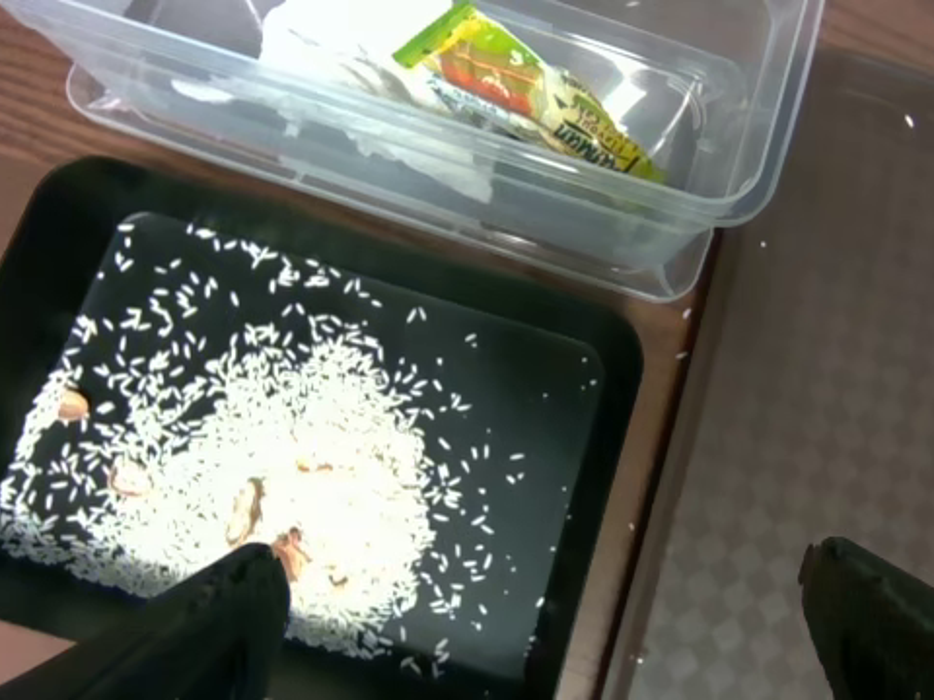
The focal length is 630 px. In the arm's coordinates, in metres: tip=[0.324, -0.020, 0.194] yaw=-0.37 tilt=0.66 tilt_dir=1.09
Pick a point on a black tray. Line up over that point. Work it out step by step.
Black tray: pixel (555, 343)
Spot straight below the gripper: (501, 510)
Gap right in the image ≈ 0.025 m
Gap up in the image ≈ 0.079 m
Image right, in the arm's axes = (cos(yaw), sin(yaw)) = (cos(-0.37), sin(-0.37)) = (0.932, -0.362)
Image up, in the arm's axes = (-sin(yaw), cos(yaw)) = (0.362, 0.932)
Move = gap right × image right + gap up × image up = 0.025 × (0.932, -0.362) + 0.079 × (0.362, 0.932) = (0.052, 0.065) m
New position = tip + move = (0.324, -0.020) + (0.052, 0.065) = (0.376, 0.045) m
Length of the move = √(0.052² + 0.065²) = 0.083 m
Already lined up (within 0.02 m)? 0.083 ≥ 0.02, so no
